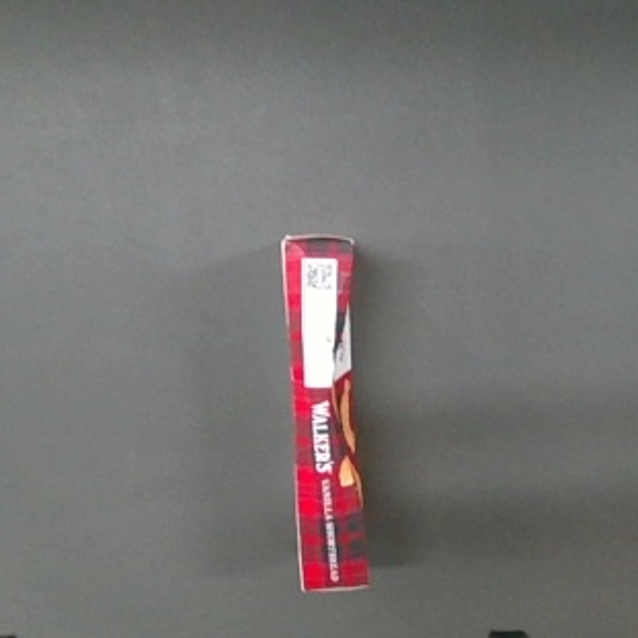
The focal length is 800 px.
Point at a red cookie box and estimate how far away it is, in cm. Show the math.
Pixel: (329, 417)
Opposite edges: (316, 237), (334, 589)
Size in pixels = √((334 − 316)² + (589 − 237)²) = 352 px
Physical size ≈ 22.2 cm
Depth = focal length × physical size / size in pixels = 800 × 22.2 / 352 = 50.5 cm
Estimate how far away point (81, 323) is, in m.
0.56
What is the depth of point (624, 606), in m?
0.58
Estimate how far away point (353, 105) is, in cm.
53.1
